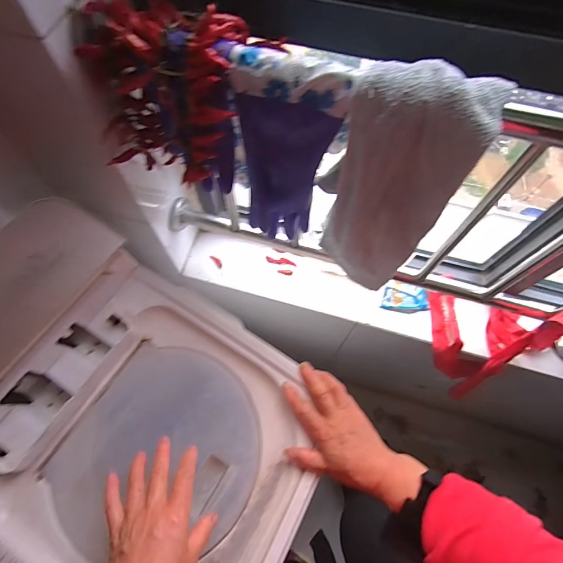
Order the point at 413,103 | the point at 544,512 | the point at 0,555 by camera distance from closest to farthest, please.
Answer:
the point at 413,103 → the point at 0,555 → the point at 544,512

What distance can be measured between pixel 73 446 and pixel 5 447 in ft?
0.24

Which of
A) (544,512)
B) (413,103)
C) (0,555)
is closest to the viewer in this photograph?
(413,103)

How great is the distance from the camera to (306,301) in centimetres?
74.7

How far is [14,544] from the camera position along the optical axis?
364mm

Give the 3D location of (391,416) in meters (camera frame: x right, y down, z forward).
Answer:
(0.412, 0.507, 1.250)

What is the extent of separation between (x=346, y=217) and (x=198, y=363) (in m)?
0.29

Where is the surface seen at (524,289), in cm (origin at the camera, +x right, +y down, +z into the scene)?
(51.6, 1.7, 71.0)

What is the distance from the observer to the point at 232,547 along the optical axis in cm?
38.8

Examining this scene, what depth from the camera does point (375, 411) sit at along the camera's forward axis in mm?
1267

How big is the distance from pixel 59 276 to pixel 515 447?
156.4 cm

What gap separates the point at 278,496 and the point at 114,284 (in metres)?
0.35

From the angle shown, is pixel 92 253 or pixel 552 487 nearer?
pixel 92 253

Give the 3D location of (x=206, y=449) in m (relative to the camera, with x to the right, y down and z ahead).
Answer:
(-0.095, 0.213, 0.425)

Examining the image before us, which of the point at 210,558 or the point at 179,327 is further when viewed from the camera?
the point at 179,327

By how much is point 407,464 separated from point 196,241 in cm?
62.8

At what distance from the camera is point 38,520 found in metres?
0.38

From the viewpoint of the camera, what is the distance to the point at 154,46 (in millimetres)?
344

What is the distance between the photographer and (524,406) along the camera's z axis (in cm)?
125.0

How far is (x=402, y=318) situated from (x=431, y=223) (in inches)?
14.28

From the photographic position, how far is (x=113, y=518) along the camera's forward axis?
323mm

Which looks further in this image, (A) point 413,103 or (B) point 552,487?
(B) point 552,487

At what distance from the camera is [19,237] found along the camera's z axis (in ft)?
1.29
